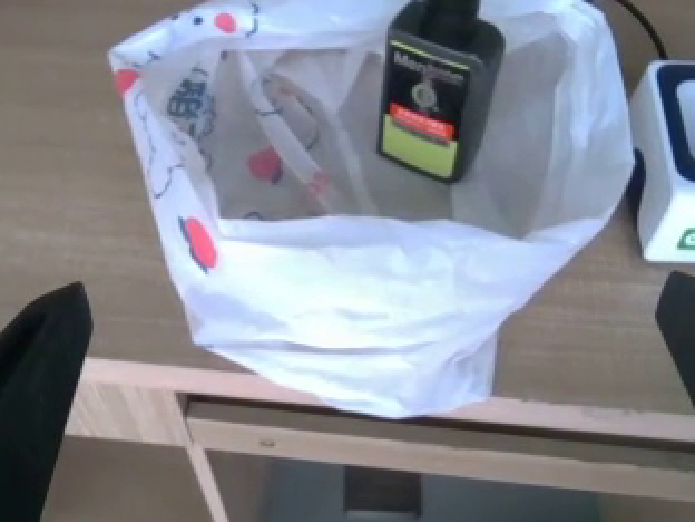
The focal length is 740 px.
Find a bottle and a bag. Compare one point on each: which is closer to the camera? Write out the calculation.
Bottle: pixel (444, 43), depth ≈ 41.1 cm
Bag: pixel (355, 268), depth ≈ 34.1 cm
Comparison: 34.1 < 41.1
Answer: bag
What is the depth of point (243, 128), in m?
0.50
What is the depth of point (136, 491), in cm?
99.5
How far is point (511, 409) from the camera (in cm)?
41.1
